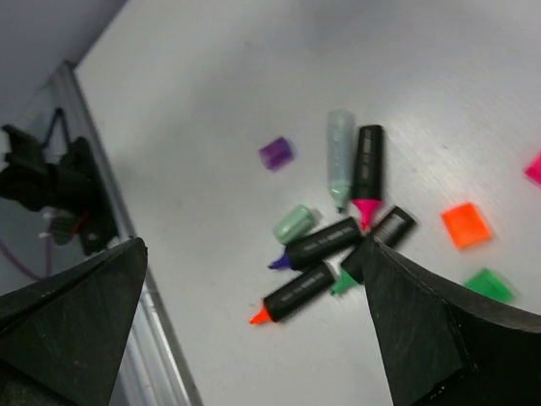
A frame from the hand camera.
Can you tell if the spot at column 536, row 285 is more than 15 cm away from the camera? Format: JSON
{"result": true}
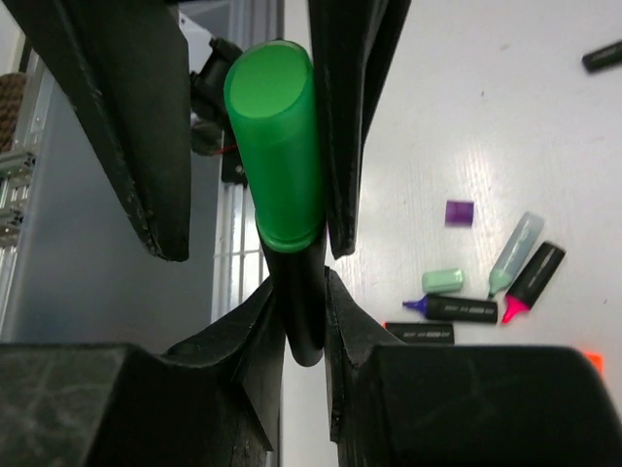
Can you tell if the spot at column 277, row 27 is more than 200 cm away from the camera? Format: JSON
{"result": false}
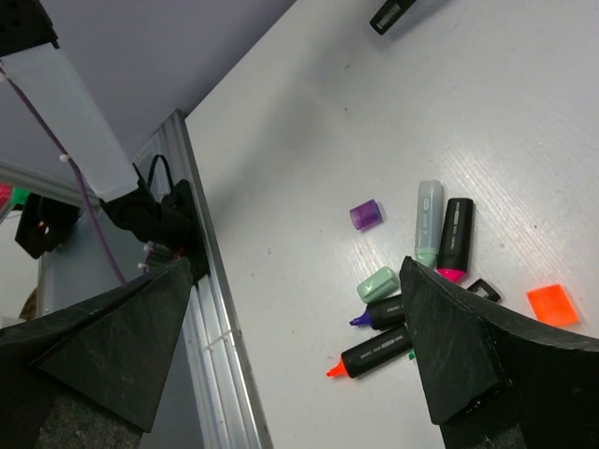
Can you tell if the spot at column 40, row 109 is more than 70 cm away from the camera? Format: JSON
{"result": false}
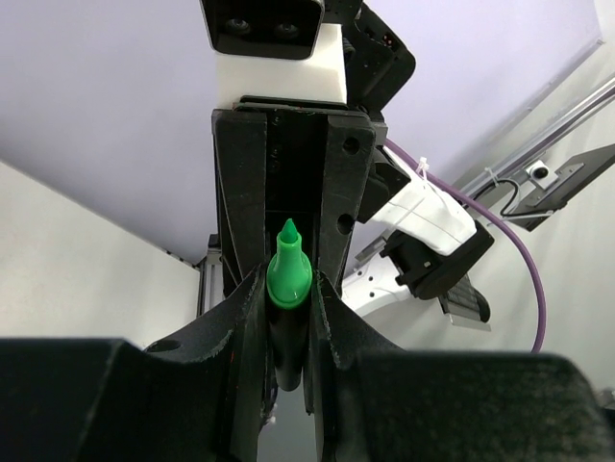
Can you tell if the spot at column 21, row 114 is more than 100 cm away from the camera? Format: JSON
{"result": false}
